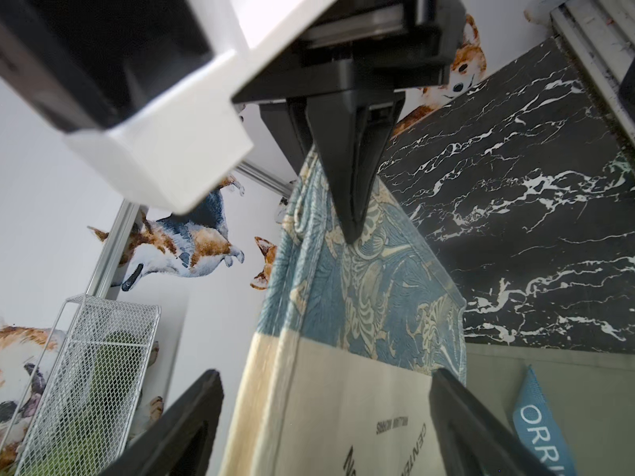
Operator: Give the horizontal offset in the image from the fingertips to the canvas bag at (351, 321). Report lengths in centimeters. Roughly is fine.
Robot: right by 1 centimeter
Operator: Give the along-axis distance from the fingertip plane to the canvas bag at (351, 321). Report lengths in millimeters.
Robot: 35 millimeters
